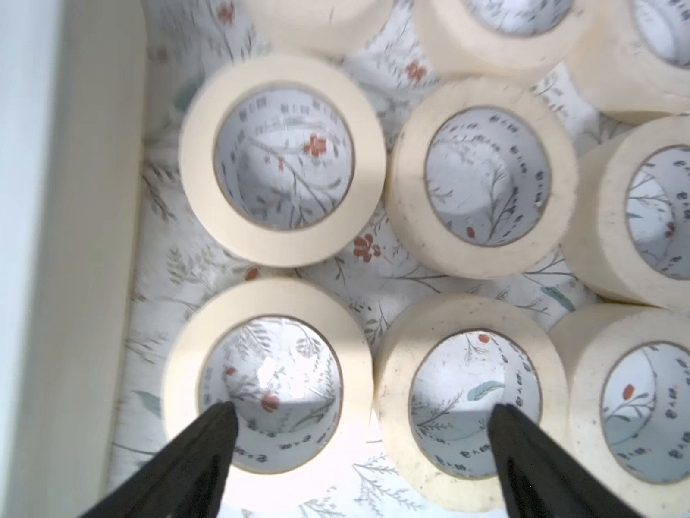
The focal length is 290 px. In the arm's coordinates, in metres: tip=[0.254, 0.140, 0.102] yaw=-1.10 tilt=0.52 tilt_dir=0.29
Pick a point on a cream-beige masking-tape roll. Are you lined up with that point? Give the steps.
Cream-beige masking-tape roll: pixel (271, 349)
Spot straight below the gripper: (354, 351)
Error right in the picture ≈ -0.055 m
Error up in the picture ≈ -0.005 m
Picture right, in the arm's axes = (cos(yaw), sin(yaw)) = (cos(-1.10), sin(-1.10)) = (0.454, -0.891)
Picture up, in the arm's axes = (-sin(yaw), cos(yaw)) = (0.891, 0.454)
Move = error right × picture right + error up × picture up = -0.055 × (0.454, -0.891) + (-0.005) × (0.891, 0.454) = (-0.029, 0.047) m
New position = tip + move = (0.254, 0.140) + (-0.029, 0.047) = (0.225, 0.187) m
Distance to move = √((-0.029)² + 0.047²) = 0.055 m
Lined up (within 0.02 m)? 0.055 ≥ 0.02, so no
